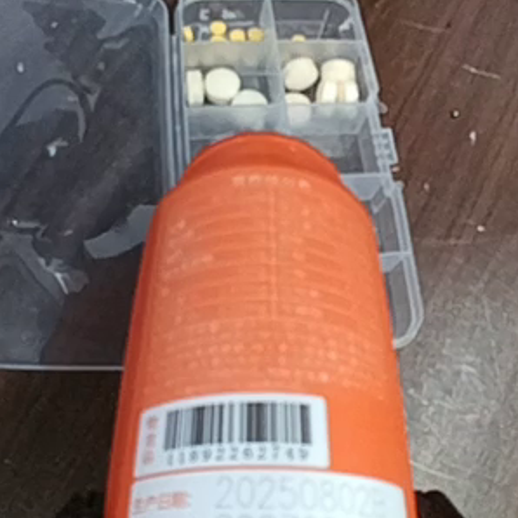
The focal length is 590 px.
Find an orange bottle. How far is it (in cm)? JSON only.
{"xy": [261, 501], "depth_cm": 6.6}
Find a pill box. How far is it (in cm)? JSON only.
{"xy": [72, 122], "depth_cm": 19.0}
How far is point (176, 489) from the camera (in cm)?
7.0
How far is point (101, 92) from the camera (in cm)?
19.5
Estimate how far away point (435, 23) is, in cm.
22.3
